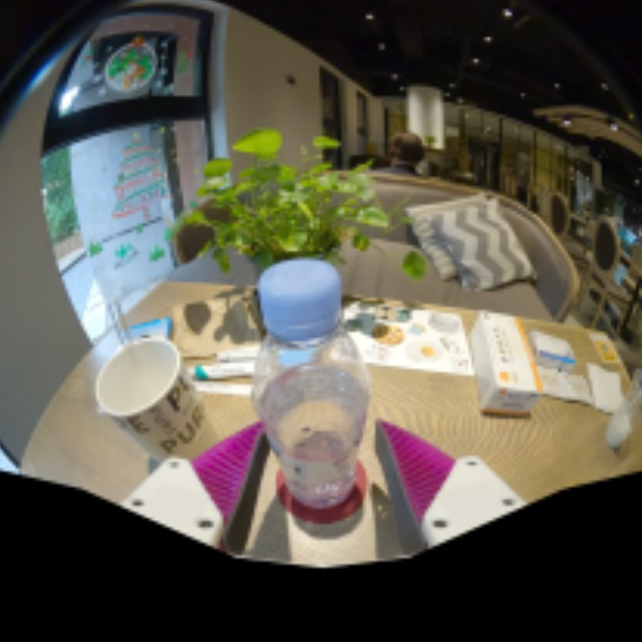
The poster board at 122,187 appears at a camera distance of 88.1 centimetres.
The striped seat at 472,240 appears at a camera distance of 95.0 centimetres.
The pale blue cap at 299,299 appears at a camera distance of 8.9 centimetres.
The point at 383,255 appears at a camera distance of 115.7 centimetres.
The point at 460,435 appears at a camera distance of 26.3 centimetres.
